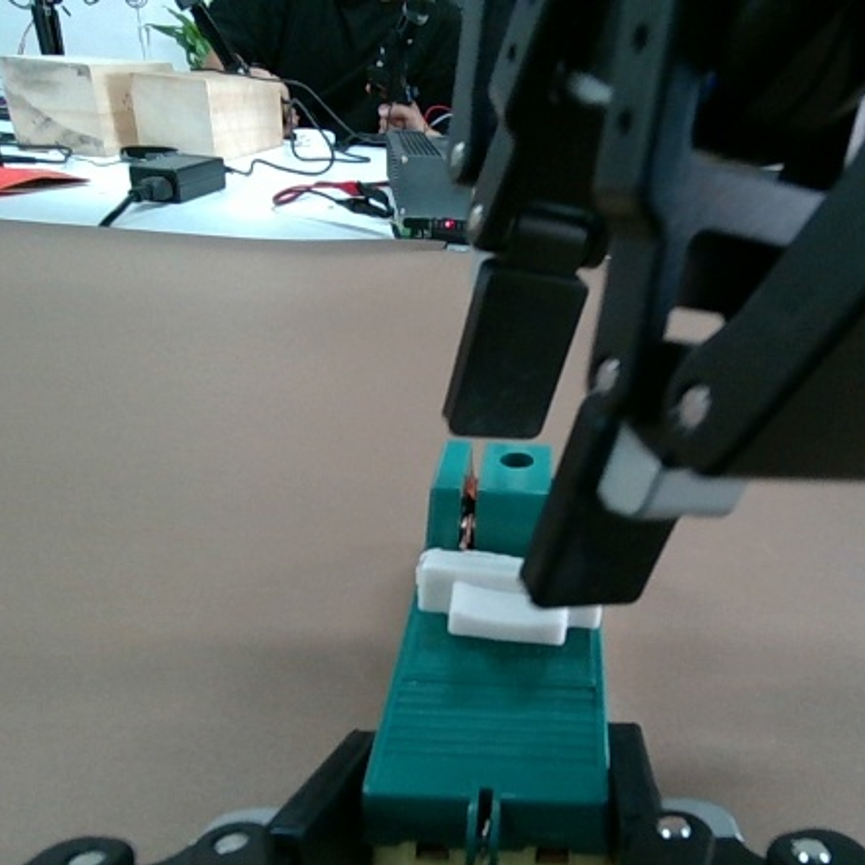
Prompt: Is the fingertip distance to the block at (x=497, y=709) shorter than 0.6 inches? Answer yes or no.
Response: No.

